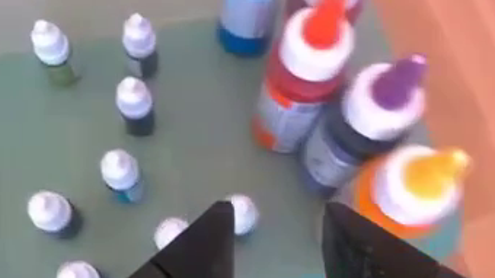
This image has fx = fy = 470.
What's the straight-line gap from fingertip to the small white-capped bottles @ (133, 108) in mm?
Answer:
145 mm.
